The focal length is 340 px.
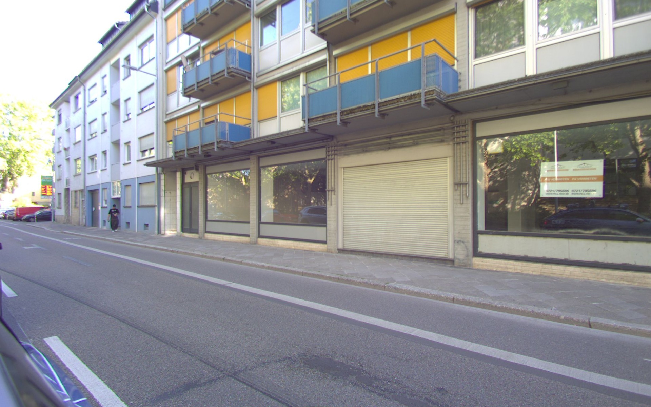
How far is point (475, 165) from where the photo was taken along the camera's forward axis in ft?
25.6

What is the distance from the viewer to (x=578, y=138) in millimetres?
7880

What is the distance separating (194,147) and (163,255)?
14.1 ft

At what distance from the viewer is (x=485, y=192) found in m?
8.22

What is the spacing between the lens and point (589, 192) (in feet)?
21.3

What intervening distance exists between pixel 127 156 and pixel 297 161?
16620 mm

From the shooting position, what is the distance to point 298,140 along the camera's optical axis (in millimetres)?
11192

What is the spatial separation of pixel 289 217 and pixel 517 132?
46.2 ft

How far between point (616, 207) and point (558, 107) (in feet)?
46.1

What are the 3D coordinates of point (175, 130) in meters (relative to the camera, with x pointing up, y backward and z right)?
(3.06, -14.74, -6.32)

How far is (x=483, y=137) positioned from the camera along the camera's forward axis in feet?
25.3

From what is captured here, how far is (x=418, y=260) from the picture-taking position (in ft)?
28.4

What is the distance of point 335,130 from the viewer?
9639mm

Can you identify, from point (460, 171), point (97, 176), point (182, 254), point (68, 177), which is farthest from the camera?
point (68, 177)

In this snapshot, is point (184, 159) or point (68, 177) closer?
point (184, 159)

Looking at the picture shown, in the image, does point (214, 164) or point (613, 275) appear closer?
point (613, 275)

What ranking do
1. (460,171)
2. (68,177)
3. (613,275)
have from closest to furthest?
(613,275)
(460,171)
(68,177)

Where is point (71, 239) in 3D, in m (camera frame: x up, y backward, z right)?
(-2.06, -19.42, -14.33)

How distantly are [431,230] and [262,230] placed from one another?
6.70 m

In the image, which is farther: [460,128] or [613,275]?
[460,128]

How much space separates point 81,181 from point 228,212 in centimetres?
2090

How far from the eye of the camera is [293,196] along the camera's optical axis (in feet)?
65.9

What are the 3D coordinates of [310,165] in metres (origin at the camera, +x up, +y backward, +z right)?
(1.32, -12.31, -0.36)
